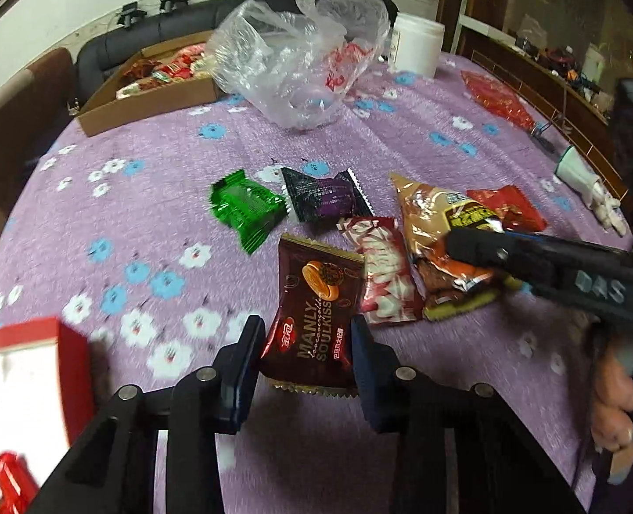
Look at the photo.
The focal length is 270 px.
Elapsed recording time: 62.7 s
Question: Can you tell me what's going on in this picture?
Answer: Black gripper jaws are positioned around a brown snack packet on a flowered tablecloth, with other colorful wrapped snacks, a plastic bag and boxes nearby.

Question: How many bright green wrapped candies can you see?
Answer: Just one

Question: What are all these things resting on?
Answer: A table with a purple floral cloth

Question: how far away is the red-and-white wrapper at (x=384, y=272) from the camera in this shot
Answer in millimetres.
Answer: about 142 millimetres

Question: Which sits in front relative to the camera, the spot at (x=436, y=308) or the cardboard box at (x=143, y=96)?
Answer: the spot at (x=436, y=308)

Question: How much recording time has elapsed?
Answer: 62.7 seconds

